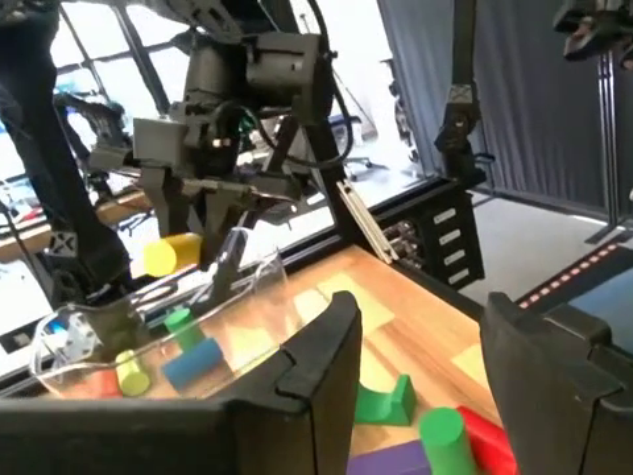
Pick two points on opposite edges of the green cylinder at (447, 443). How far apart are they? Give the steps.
Actual size ≈ 2.6 cm
Edges: (425, 450), (467, 438)
Apparent size = √((467 - 425)² + (450 - 438)²) = 44 px
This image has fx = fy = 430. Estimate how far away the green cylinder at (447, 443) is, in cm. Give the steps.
Depth = focal length × actual size / apparent size = 430 × 2.6 / 44 = 25.4 cm
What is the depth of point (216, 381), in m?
0.46
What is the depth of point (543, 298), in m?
1.72
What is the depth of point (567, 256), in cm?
195.4
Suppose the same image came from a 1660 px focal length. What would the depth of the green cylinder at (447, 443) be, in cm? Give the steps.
Depth = focal length × actual size / apparent size = 1660 × 2.6 / 44 = 98.1 cm
